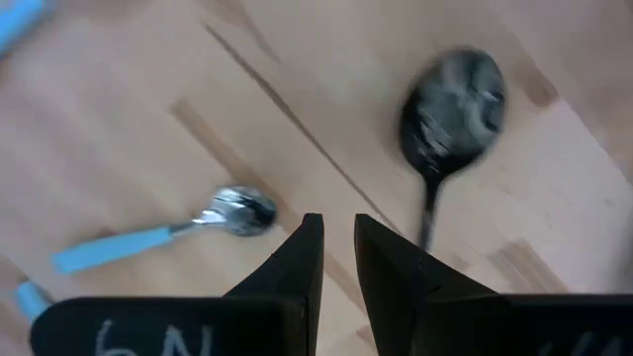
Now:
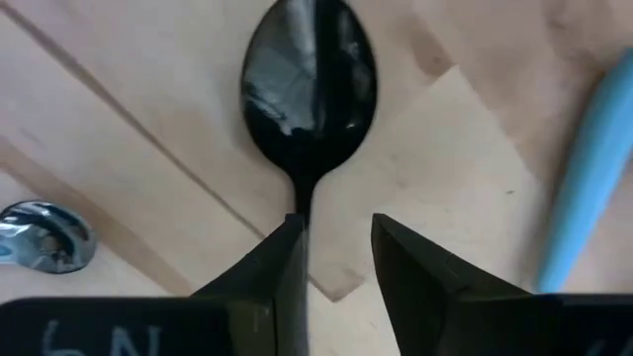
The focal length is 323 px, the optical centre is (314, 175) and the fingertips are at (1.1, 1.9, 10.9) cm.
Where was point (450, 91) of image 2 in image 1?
[556, 119]
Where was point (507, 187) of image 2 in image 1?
[606, 198]
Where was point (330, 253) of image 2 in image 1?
[445, 242]
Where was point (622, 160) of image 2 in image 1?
out of view
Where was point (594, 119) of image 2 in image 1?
out of view
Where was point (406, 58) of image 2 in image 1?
[519, 92]
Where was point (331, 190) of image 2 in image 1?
[451, 192]
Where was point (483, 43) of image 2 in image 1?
[588, 81]
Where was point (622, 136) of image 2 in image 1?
out of view
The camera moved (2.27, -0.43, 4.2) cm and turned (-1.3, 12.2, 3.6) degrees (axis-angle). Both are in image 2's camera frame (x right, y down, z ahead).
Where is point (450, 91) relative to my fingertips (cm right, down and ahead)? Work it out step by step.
In image 1: (556, 119)
Lens distortion: small
With the camera's turn undone = (556, 119) rotated by (1.3, -12.2, -3.6) degrees = (459, 107)
Disparity in y = 107 - 91 = 16 px
Pixels from centre = 107 - 175 = -68 px
Depth = (focal length × move down - pixels from centre × move ahead) / disparity = (323 × (-0.43) - (-68) × 4.2) / 16 = (-138.89 - (-285.6)) / 16 = 146.71 / 16 = 9.2 cm
Right of the camera = (x - centre x) × depth / focal length = (450 - 314) × 9.2 / 323 = 3.9 cm
Down from the camera = (y - centre y) × depth / focal length = (91 - 175) × 9.2 / 323 = -2.4 cm
From the fingertips = (right, down, depth) - fingertips = (3.9, -2.4, 9.2) - (1.1, 1.9, 10.9) = (2.8, -4.3, -1.7) cm
Between the fingers? no
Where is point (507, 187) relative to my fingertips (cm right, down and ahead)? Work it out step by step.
In image 1: (606, 198)
Lens distortion: small
With the camera's turn undone = (606, 198) rotated by (1.3, -12.2, -3.6) degrees = (500, 174)
Disparity in y = 174 - 187 = -13 px
Pixels from centre = 174 - 175 = -1 px
Depth = (focal length × move down - pixels from centre × move ahead) / disparity = (323 × (-0.43) - (-1) × 4.2) / (-13) = (-138.89 - (-4.2)) / (-13) = -134.69 / (-13) = 10.4 cm
Right of the camera = (x - centre x) × depth / focal length = (507 - 314) × 10.4 / 323 = 6.2 cm
Down from the camera = (y - centre y) × depth / focal length = (187 - 175) × 10.4 / 323 = 0.4 cm
From the fingertips = (right, down, depth) - fingertips = (6.2, 0.4, 10.4) - (1.1, 1.9, 10.9) = (5.1, -1.5, -0.5) cm
Between the fingers? no
